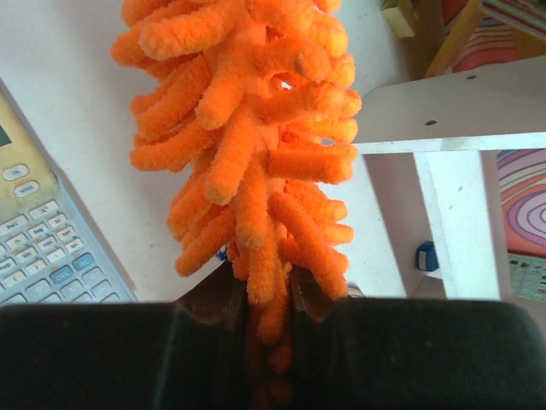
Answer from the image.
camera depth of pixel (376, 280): 45.3 centimetres
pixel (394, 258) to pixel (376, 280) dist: 5.0 centimetres
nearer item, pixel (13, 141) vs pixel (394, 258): pixel (13, 141)
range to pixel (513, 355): 3.1 centimetres
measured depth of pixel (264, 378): 8.7 centimetres
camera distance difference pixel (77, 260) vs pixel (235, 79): 11.5 centimetres
